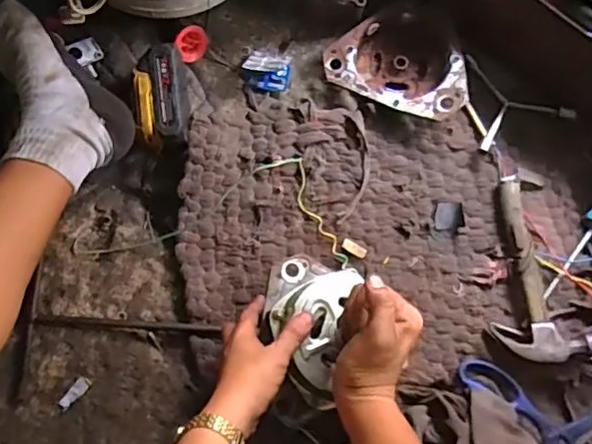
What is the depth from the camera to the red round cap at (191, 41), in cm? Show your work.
Opposite edges: (191, 24), (191, 63)
True span across the view ≈ 5.0 cm
Span in pixels = 63 − 24 = 39 px
Focal length ≈ 560 px
Distance from the camera = focal length × true span / span in pixels = 560 × 5.0 / 39 = 71.8 cm
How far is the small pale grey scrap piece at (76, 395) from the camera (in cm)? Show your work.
Opposite edges: (87, 378), (61, 410)
True span across the view ≈ 4.7 cm
Span in pixels = √((87 − 61)² + (410 − 378)²) = 41 px
Distance from the camera = focal length × true span / span in pixels = 560 × 4.7 / 41 = 64.2 cm
